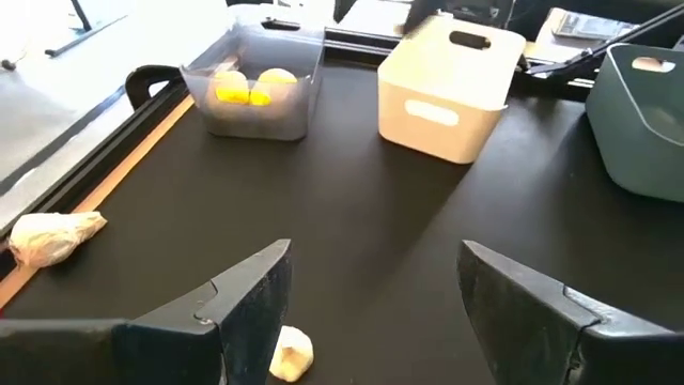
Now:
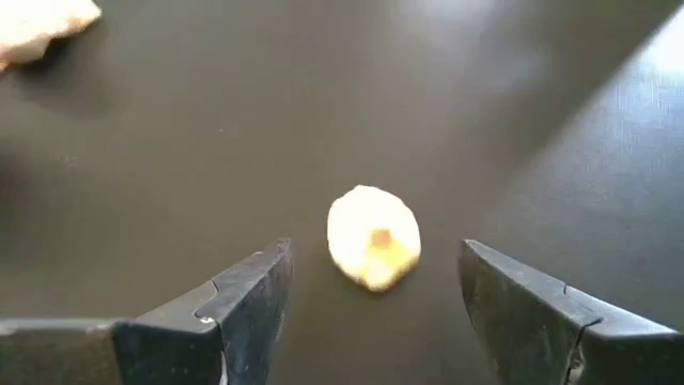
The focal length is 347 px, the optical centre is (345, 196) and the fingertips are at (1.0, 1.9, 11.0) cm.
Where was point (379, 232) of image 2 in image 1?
[287, 349]
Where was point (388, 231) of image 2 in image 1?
[291, 348]
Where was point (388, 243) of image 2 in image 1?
[293, 355]
